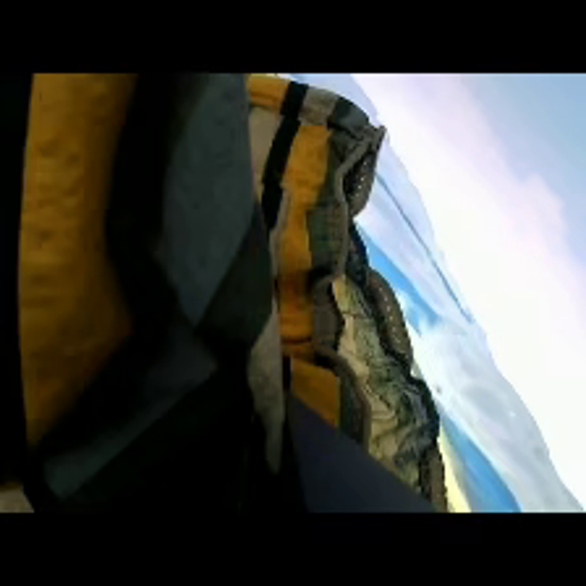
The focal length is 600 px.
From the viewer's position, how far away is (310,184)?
1.245 feet

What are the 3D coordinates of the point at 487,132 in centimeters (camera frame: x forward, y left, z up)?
(49.0, -18.9, 15.8)

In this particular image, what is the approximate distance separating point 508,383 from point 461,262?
0.308ft

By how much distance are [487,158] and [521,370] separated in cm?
17.4

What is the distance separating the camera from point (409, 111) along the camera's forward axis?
0.48m

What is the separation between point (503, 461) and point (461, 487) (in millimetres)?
36

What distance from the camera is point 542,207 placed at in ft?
1.55

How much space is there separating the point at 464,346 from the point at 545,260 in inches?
4.02

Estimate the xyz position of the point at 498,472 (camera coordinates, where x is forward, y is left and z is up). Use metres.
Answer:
(0.402, -0.162, -0.097)

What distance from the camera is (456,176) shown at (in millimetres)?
471

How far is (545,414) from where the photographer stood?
1.374 ft

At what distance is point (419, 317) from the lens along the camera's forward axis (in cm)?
42.9

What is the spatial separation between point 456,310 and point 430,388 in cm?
6.4

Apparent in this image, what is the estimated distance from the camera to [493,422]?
0.41 m

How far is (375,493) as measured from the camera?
4.13 inches

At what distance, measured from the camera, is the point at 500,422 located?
0.41 m

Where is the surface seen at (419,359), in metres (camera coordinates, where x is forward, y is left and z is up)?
(0.419, -0.115, -0.023)

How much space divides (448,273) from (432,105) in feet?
0.48
